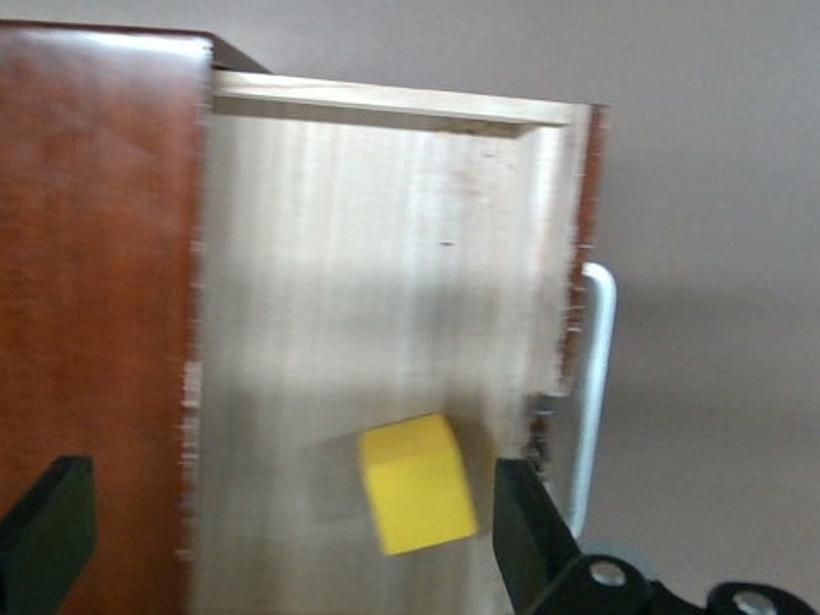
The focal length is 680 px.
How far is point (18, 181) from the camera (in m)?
0.29
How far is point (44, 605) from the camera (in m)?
0.13
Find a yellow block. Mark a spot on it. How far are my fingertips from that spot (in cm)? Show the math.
Where the fingertips would meet: pixel (296, 474), depth ≈ 16.4 cm
Yellow block: pixel (417, 489), depth ≈ 34.7 cm
Forward = object depth - fingertip depth = 34.7 - 16.4 = 18.3 cm
Right of the fingertips ≈ 5.0 cm
Down from the fingertips ≈ 7.7 cm
Straight-line distance = √(forward² + right² + down²) = √(18.3² + 5.0² + 7.7²) = 20.5 cm
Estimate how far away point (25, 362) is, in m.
0.30
